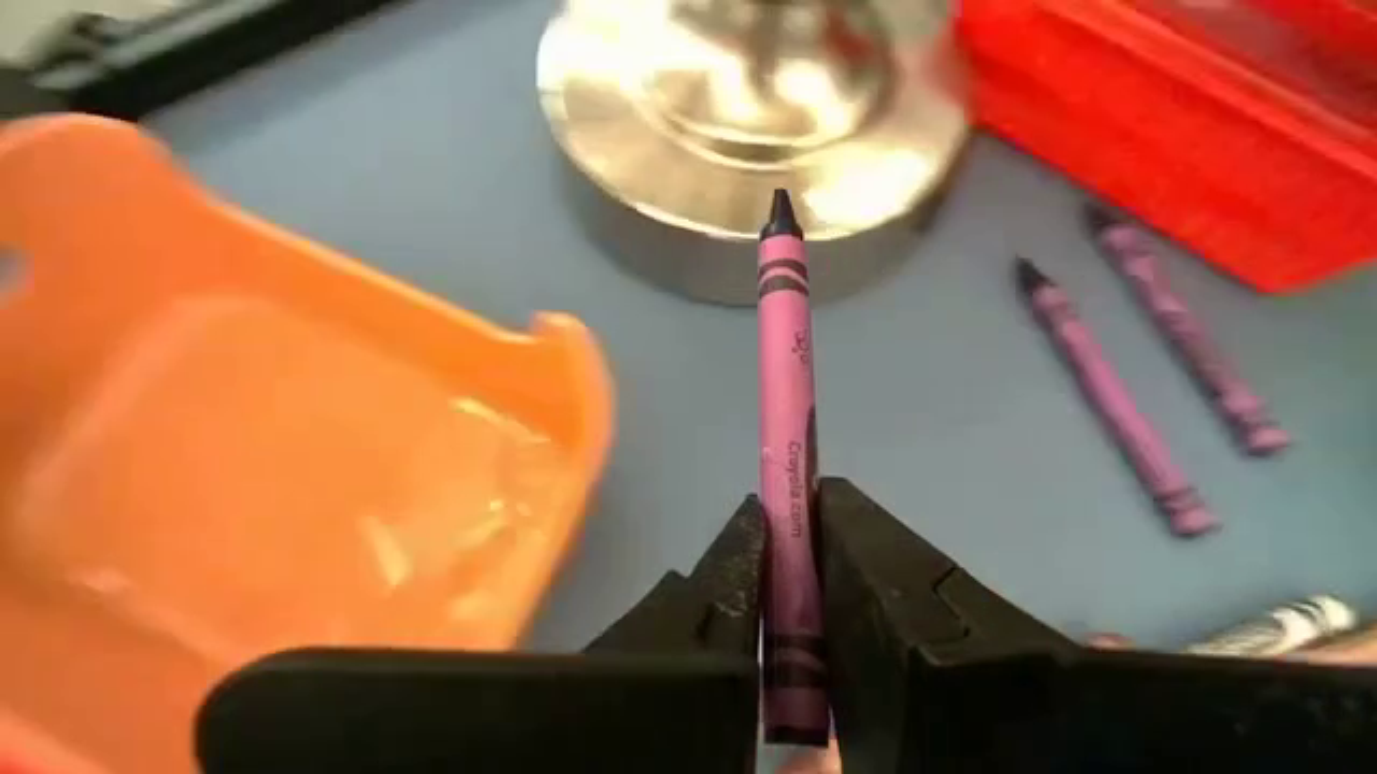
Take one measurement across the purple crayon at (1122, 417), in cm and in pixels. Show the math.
True span ≈ 9.2 cm
Edges: (1016, 260), (1199, 531)
Apparent span = √((1199 - 1016)² + (531 - 260)²) = 327 px
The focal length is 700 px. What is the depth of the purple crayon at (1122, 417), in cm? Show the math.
Distance from the camera = focal length · true span / apparent span = 700 · 9.2 / 327 = 19.7 cm
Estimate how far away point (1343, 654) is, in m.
0.170
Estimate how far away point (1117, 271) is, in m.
0.220
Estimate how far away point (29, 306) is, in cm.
16.5
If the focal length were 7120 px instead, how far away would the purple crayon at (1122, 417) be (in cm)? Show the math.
Distance from the camera = focal length · true span / apparent span = 7120 · 9.2 / 327 = 200.3 cm
